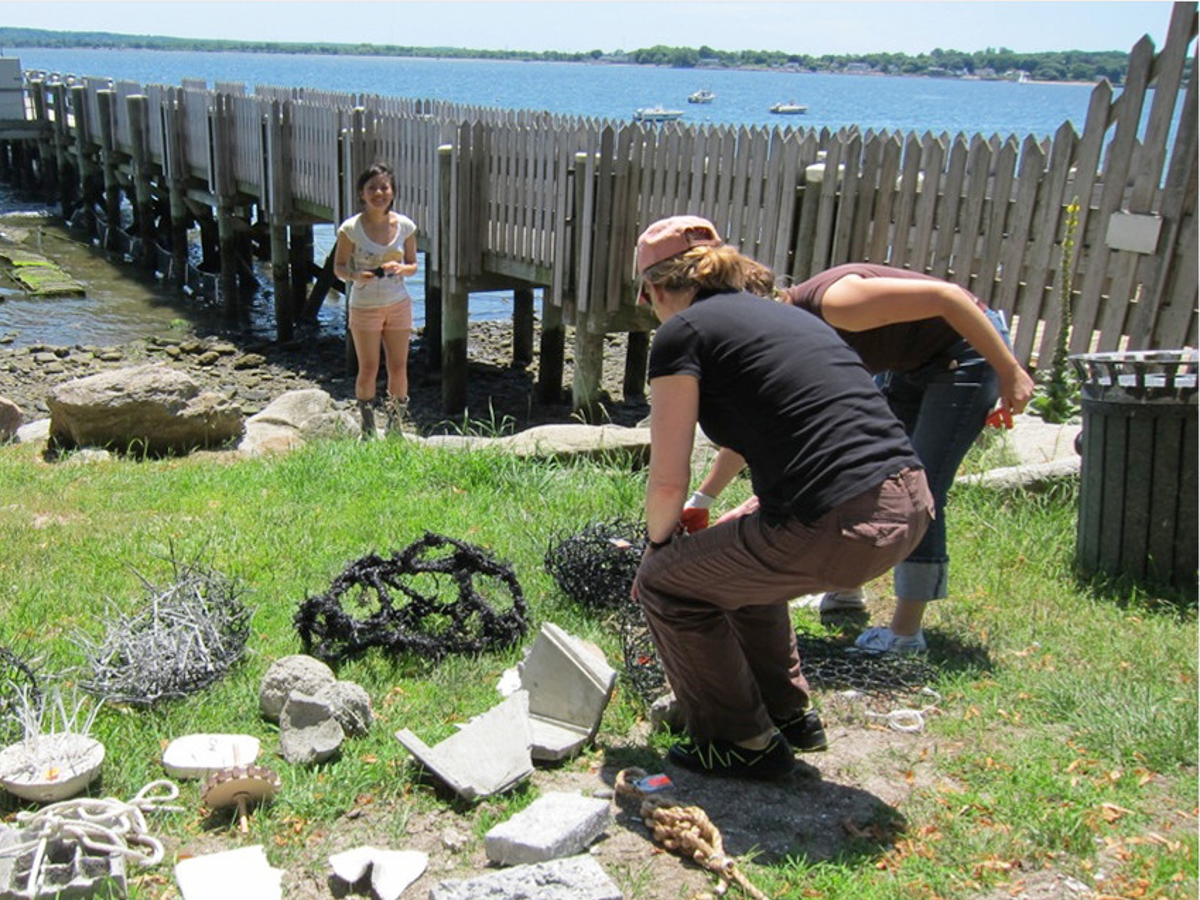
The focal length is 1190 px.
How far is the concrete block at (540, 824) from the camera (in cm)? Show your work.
Opposite edges: (484, 841), (610, 813)
True size: about 35.4 cm
Size in pixels = sqrt((610 - 484)^2 + (841 - 813)^2) = 129 px
Distance = focal length * true size / size in pixels = 1190 * 35.4 / 129 = 326.6 cm
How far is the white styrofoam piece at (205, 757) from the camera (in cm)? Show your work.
Opposite edges: (161, 756), (258, 756)
True size: about 30.7 cm
Size in pixels = 258 - 161 = 97 px
Distance = focal length * true size / size in pixels = 1190 * 30.7 / 97 = 376.6 cm
